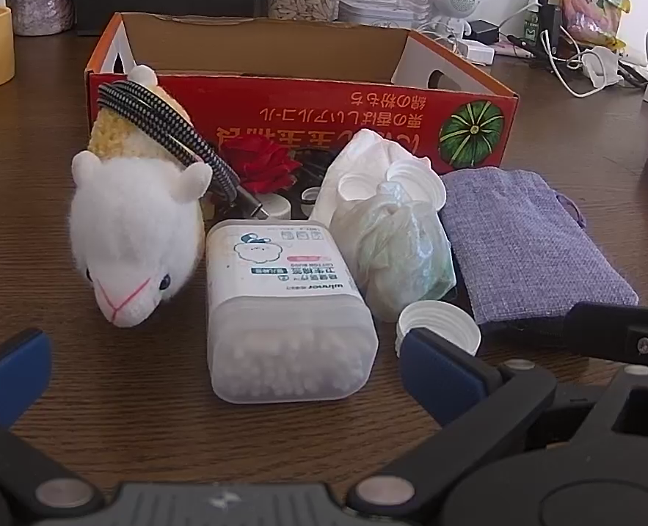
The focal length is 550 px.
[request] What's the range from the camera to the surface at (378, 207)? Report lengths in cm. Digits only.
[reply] 26.1
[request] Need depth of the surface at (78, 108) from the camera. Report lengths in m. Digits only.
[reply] 0.445
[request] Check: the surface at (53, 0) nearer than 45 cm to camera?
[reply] No.
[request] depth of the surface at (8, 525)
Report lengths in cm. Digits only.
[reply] 4.9
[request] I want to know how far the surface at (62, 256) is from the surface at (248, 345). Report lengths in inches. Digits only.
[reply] 5.5
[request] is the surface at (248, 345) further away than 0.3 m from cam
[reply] No.
